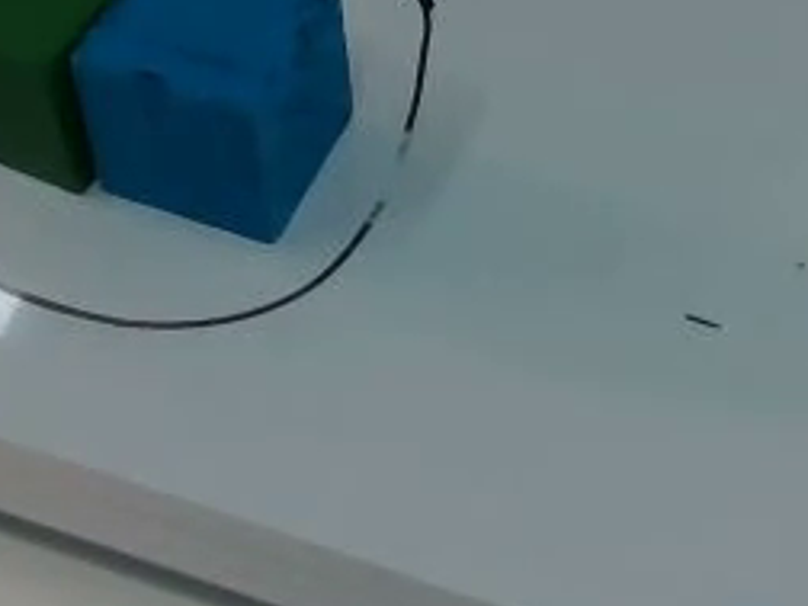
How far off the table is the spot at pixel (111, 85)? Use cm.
5.0 centimetres.
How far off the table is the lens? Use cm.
37.0 centimetres.
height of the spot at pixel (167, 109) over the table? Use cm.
4.8 centimetres.
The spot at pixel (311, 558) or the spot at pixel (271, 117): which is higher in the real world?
The spot at pixel (271, 117).
